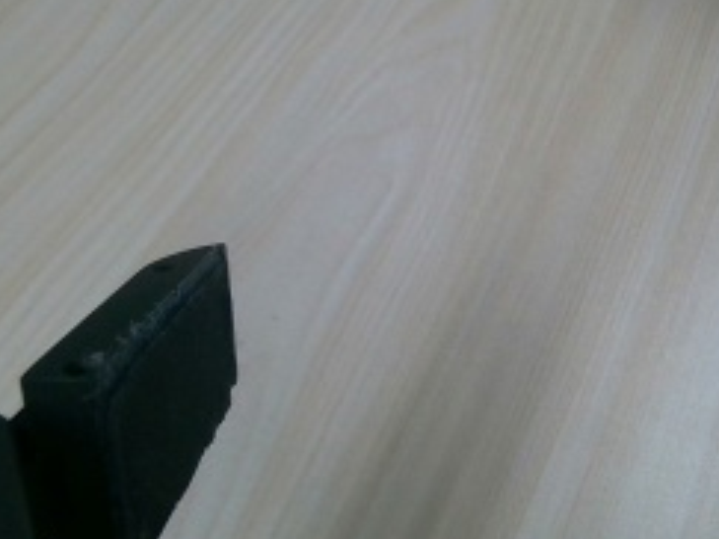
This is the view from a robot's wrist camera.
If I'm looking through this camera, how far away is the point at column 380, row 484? 7.3 in.
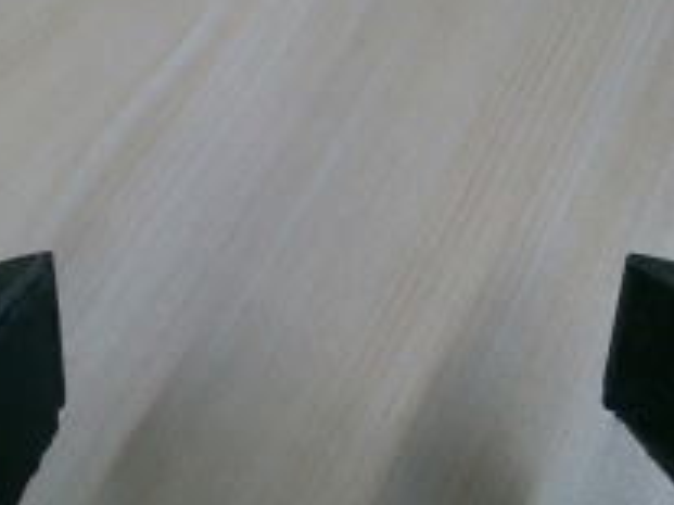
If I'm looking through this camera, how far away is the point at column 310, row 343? 5.1 in.
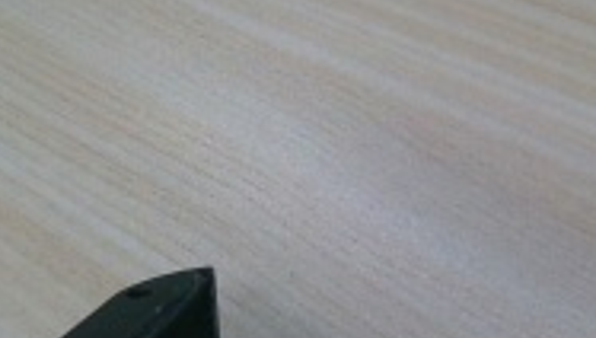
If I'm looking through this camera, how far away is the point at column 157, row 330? 2.9 in.
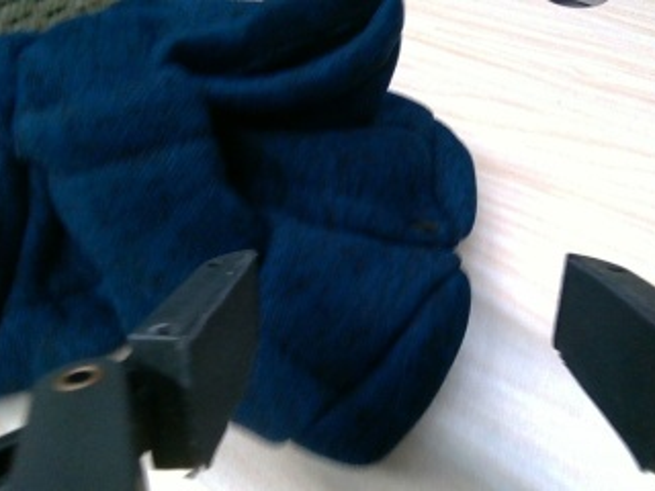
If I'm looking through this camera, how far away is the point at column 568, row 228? 7.5 in.
